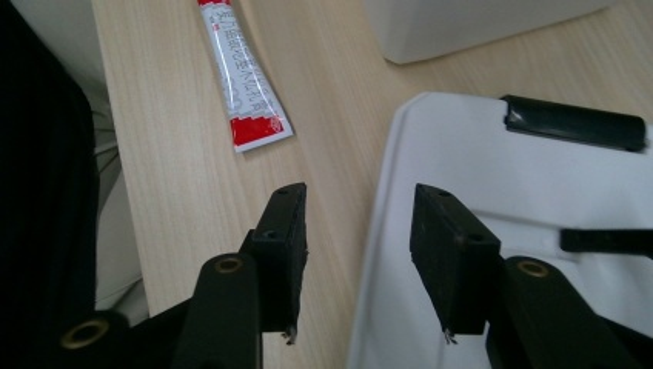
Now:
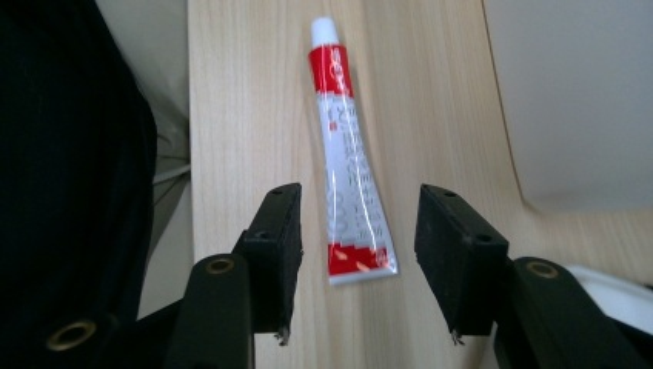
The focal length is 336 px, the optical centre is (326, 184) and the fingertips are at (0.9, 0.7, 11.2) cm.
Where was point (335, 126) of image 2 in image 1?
[217, 26]
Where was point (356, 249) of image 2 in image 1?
[253, 120]
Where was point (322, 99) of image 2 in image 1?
[204, 8]
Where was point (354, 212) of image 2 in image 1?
[246, 90]
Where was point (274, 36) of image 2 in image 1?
out of view
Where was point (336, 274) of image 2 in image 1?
[242, 144]
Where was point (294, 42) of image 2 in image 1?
out of view
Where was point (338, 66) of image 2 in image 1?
out of view
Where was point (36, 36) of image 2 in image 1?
out of view
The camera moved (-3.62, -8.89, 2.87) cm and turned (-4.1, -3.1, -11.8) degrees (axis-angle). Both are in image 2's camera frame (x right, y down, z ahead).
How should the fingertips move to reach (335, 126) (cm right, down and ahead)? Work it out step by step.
Match in image 1: (217, 26)
Lens distortion: small
With the camera's turn undone = (217, 26) rotated by (4.1, 3.1, 11.8) degrees = (271, -20)
Shift in y = -20 - 126 = -146 px
Pixels from centre = -20 - 184 = -204 px
Depth = (focal length * move down - pixels from centre * move ahead) / shift = (336 * (-8.89) - (-204) * 2.87) / (-146) = (-2987.04 - (-585.48)) / (-146) = -2401.56 / (-146) = 16.4 cm
Right of the camera = (x - centre x) * depth / focal length = (335 - 326) * 16.4 / 336 = 0.4 cm
Down from the camera = (y - centre y) * depth / focal length = (126 - 184) * 16.4 / 336 = -2.8 cm
From the fingertips = (right, down, depth) - fingertips = (0.4, -2.8, 16.4) - (0.9, 0.7, 11.2) = (-0.5, -3.5, 5.2) cm
Between the fingers? no
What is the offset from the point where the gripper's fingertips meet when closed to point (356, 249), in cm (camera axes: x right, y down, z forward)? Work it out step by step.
Match in image 1: (253, 120)
Lens distortion: small
With the camera's turn undone = (253, 120) rotated by (4.1, 3.1, 11.8) degrees = (288, 84)
Shift in y = 84 - 249 = -165 px
Pixels from centre = 84 - 184 = -100 px
Depth = (focal length * move down - pixels from centre * move ahead) / shift = (336 * (-8.89) - (-100) * 2.87) / (-165) = (-2987.04 - (-287)) / (-165) = -2700.04 / (-165) = 16.4 cm
Right of the camera = (x - centre x) * depth / focal length = (356 - 326) * 16.4 / 336 = 1.5 cm
Down from the camera = (y - centre y) * depth / focal length = (249 - 184) * 16.4 / 336 = 3.2 cm
From the fingertips = (right, down, depth) - fingertips = (1.5, 3.2, 16.4) - (0.9, 0.7, 11.2) = (0.6, 2.5, 5.2) cm
Between the fingers? no
